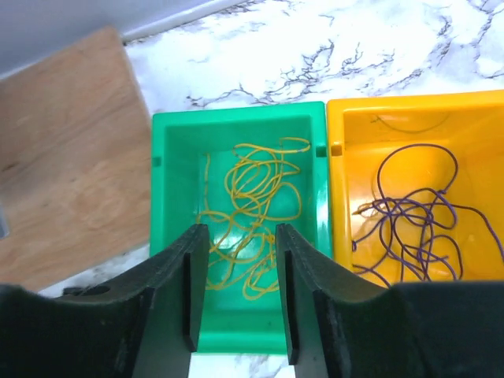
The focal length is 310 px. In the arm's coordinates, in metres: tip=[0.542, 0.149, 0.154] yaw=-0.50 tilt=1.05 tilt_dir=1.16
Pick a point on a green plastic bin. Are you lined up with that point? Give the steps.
Green plastic bin: pixel (239, 324)
Going straight down, the gripper lands at: (270, 237)
Gap right in the image ≈ -0.023 m
Gap up in the image ≈ -0.068 m
Image right, in the arm's axes = (cos(yaw), sin(yaw)) = (cos(-0.50), sin(-0.50)) = (0.878, -0.479)
Image up, in the arm's axes = (-sin(yaw), cos(yaw)) = (0.479, 0.878)
Move = gap right × image right + gap up × image up = -0.023 × (0.878, -0.479) + (-0.068) × (0.479, 0.878) = (-0.053, -0.049) m
Goal = tip + move = (0.542, 0.149) + (-0.053, -0.049) = (0.489, 0.100) m
Length of the move = √((-0.053)² + (-0.049)²) = 0.072 m
Lined up (within 0.02 m)? 0.072 ≥ 0.02, so no
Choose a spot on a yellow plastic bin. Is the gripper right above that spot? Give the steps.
Yellow plastic bin: pixel (465, 122)
Going straight down, the gripper lands at: (270, 237)
Gap right in the image ≈ 0.143 m
Gap up in the image ≈ 0.076 m
Image right, in the arm's axes = (cos(yaw), sin(yaw)) = (cos(-0.50), sin(-0.50)) = (0.878, -0.479)
Image up, in the arm's axes = (-sin(yaw), cos(yaw)) = (0.479, 0.878)
Move = gap right × image right + gap up × image up = 0.143 × (0.878, -0.479) + 0.076 × (0.479, 0.878) = (0.162, -0.002) m
Goal = tip + move = (0.542, 0.149) + (0.162, -0.002) = (0.704, 0.147) m
Length of the move = √(0.162² + (-0.002)²) = 0.162 m
Lined up (within 0.02 m)? 0.162 ≥ 0.02, so no
